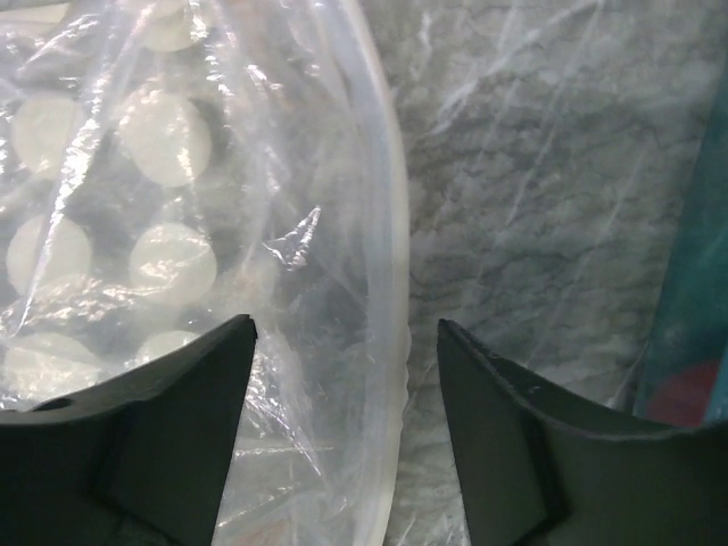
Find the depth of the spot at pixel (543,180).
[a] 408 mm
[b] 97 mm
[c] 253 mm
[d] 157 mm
[d]

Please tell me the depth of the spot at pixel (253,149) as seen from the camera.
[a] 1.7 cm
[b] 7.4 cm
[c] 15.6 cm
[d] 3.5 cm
[c]

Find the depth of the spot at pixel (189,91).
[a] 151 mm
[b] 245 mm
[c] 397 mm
[a]

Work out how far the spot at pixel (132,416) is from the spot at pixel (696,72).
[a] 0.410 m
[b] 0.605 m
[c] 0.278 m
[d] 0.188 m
[d]

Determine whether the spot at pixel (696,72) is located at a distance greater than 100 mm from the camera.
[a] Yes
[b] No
[a]

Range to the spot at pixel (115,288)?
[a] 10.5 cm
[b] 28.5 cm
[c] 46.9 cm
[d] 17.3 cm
[d]

